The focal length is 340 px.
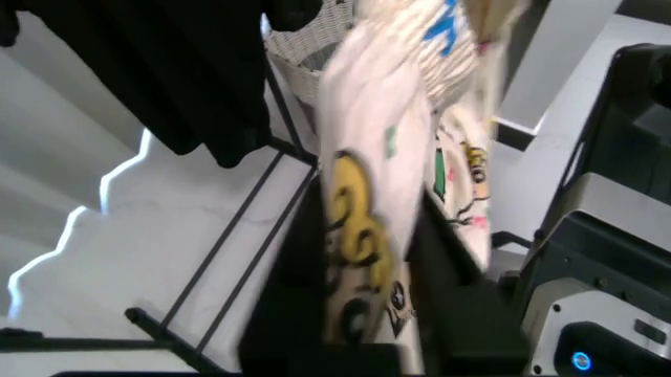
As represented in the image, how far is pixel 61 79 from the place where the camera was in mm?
1030

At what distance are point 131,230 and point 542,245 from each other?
1.241m

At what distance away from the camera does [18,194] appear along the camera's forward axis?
3.460 ft

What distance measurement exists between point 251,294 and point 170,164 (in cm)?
60.2

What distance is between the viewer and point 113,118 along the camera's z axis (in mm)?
1227

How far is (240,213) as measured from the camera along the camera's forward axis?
3.841 feet

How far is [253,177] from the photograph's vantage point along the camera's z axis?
1230 mm

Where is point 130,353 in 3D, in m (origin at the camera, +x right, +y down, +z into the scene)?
(-0.609, 0.497, 1.004)

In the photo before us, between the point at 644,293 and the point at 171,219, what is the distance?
122.3 centimetres

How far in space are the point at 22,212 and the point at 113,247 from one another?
28.6 centimetres

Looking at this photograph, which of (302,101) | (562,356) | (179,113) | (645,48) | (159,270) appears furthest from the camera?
(159,270)

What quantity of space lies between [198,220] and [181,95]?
0.614 meters

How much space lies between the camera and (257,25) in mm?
579

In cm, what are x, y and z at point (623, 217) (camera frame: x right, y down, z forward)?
(29.1, 3.1, 34.3)

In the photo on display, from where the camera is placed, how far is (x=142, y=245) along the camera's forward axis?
1156mm

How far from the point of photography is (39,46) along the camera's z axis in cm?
94.7

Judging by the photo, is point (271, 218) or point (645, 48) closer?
point (645, 48)

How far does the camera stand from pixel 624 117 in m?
0.399

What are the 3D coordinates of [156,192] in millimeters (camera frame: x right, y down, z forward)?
(-650, 18, 1240)

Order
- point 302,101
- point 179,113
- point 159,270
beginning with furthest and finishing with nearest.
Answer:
point 159,270 > point 302,101 > point 179,113

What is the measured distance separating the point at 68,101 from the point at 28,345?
80.7 centimetres

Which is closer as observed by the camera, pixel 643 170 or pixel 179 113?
pixel 643 170
